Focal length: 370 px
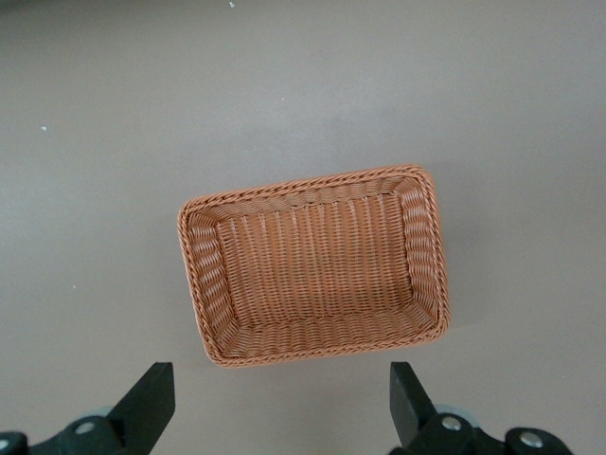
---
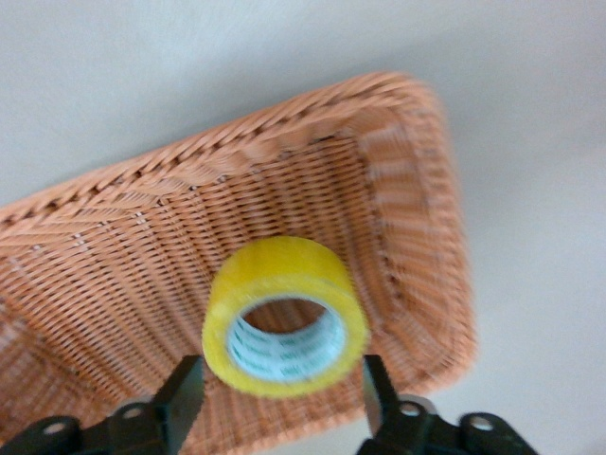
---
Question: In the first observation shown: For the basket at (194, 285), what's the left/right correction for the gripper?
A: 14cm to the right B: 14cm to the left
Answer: B

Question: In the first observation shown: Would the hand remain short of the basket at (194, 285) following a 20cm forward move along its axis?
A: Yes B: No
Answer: A

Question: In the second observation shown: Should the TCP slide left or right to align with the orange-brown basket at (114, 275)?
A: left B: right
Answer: A

